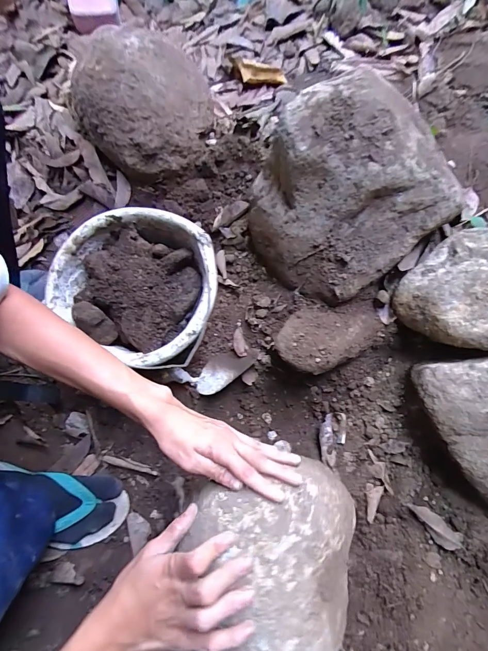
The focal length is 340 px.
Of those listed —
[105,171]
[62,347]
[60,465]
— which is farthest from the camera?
[105,171]

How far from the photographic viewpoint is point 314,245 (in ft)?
1.698

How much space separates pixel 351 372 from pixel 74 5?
103.3cm

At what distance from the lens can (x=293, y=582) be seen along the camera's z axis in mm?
325

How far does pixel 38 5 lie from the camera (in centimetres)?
80.9

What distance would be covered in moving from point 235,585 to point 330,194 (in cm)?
48.4

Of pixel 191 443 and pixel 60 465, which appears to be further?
pixel 60 465

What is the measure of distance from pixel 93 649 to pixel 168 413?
0.219 m

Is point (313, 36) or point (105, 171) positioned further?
point (313, 36)

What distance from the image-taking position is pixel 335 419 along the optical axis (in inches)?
22.91

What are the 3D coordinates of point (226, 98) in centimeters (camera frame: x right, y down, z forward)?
(-4.3, -54.5, 80.7)

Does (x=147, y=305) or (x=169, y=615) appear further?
(x=147, y=305)

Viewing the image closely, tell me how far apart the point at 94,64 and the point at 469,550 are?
0.968 m

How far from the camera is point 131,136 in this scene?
0.609 metres

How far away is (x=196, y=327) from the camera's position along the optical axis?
0.490 m

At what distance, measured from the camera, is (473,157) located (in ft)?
2.273

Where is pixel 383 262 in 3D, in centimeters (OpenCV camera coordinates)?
(21.4, -9.6, 51.8)

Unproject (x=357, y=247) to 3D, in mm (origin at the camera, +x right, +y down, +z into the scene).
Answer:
(172, -118, 512)

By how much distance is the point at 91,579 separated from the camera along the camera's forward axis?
1.667 feet

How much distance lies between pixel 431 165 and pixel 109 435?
65.7 centimetres

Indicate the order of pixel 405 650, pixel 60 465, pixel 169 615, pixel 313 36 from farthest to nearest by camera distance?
pixel 313 36 → pixel 60 465 → pixel 405 650 → pixel 169 615

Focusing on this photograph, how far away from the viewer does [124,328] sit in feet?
1.667

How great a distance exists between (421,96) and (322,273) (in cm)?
54.0
